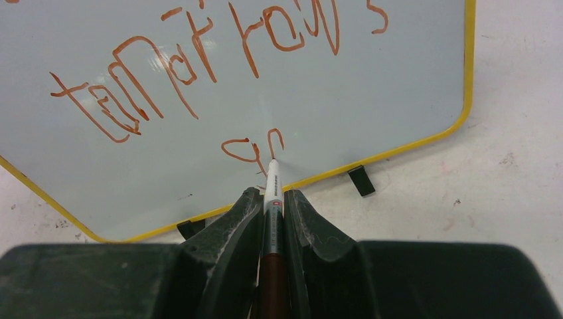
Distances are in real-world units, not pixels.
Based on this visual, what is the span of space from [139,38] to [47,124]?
0.096 metres

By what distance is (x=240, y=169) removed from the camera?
244 mm

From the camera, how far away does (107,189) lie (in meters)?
0.239

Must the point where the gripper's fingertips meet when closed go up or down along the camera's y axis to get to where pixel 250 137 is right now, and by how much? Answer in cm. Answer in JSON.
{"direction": "up", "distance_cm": 3.5}

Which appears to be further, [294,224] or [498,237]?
[498,237]

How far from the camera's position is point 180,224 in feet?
0.866

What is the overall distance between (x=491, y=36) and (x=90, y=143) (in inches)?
14.96

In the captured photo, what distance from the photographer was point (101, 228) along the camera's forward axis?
0.854 ft

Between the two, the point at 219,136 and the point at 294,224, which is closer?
the point at 294,224

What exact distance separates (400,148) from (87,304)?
245 mm

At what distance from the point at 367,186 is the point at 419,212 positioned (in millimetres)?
46

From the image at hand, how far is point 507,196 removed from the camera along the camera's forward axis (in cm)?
22.1

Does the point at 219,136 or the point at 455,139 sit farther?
the point at 455,139

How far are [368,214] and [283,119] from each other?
10.9 centimetres

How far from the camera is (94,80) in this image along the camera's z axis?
0.619 ft

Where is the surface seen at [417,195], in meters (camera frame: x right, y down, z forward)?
(0.116, 0.030, 0.240)

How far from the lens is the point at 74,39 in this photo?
0.569 feet

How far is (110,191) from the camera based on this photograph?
0.240 meters

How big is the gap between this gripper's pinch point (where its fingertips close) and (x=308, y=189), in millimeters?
126

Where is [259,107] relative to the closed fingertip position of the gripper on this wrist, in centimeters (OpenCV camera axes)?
(-1.1, -5.6, 6.3)

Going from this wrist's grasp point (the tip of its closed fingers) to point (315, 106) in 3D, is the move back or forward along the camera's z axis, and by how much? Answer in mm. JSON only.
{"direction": "forward", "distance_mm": 66}

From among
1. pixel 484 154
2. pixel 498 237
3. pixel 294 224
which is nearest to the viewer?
pixel 294 224

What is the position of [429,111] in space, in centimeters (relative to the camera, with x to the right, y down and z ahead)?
(11.7, -3.7, 22.3)

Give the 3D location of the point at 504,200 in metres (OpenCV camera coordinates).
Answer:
(0.175, 0.032, 0.220)

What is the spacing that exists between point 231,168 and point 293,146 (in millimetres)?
55

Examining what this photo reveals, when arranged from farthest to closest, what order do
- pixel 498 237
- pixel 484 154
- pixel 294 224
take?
1. pixel 484 154
2. pixel 498 237
3. pixel 294 224

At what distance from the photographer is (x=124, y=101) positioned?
19.9 centimetres
